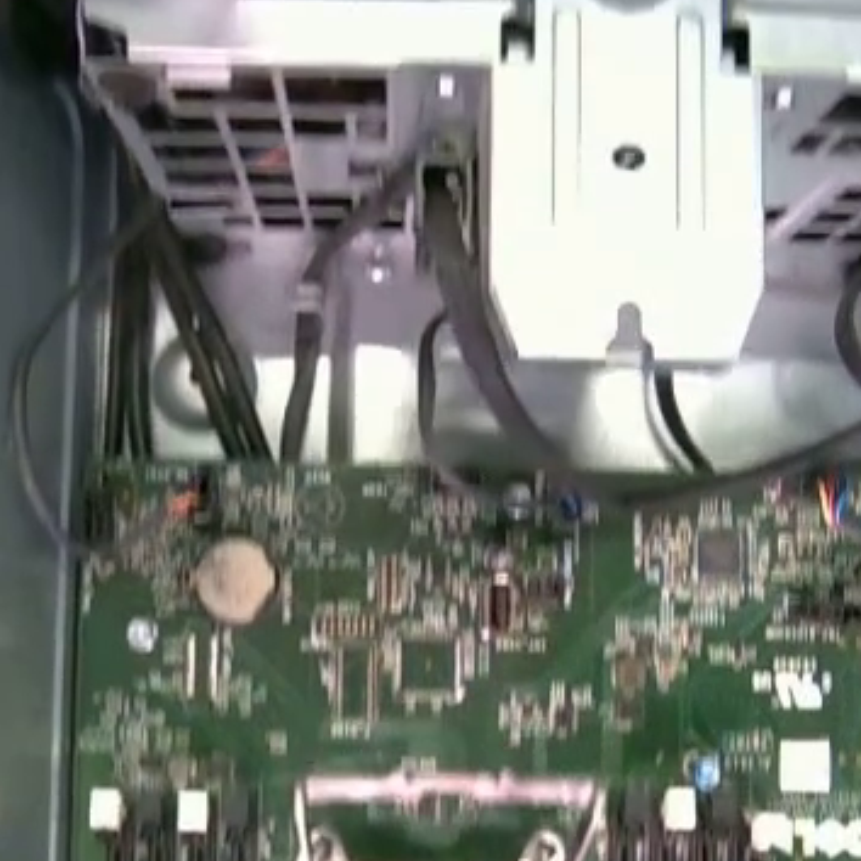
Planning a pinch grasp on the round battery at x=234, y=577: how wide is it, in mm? 21 millimetres
